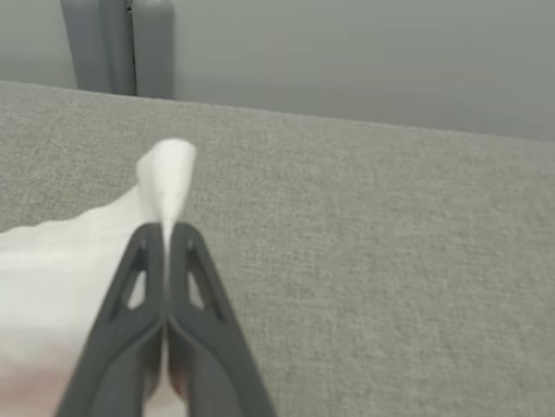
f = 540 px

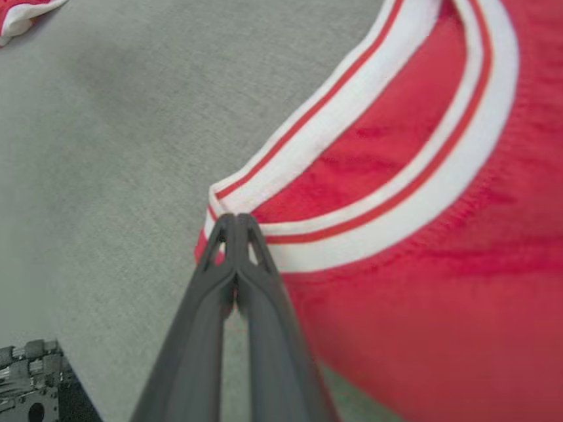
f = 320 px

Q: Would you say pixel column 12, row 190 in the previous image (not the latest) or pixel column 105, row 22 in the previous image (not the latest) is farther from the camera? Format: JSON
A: {"value": "pixel column 105, row 22 in the previous image (not the latest)"}
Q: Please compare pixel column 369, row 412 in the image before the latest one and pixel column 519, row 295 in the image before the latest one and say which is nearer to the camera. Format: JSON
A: {"value": "pixel column 369, row 412 in the image before the latest one"}
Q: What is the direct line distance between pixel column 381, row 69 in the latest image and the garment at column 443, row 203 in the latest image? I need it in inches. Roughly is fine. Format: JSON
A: {"value_in": 2}
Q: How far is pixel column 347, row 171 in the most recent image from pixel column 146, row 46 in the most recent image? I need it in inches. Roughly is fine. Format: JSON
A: {"value_in": 7}
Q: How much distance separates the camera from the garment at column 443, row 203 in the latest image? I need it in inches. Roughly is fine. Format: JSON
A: {"value_in": 4}
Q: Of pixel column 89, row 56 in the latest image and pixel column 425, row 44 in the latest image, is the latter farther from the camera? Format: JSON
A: {"value": false}
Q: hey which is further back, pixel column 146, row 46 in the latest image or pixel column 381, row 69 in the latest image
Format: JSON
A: {"value": "pixel column 146, row 46 in the latest image"}
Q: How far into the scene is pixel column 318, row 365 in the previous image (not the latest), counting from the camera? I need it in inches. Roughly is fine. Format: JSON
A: {"value_in": 7}
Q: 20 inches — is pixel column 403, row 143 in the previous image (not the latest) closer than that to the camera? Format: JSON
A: {"value": true}
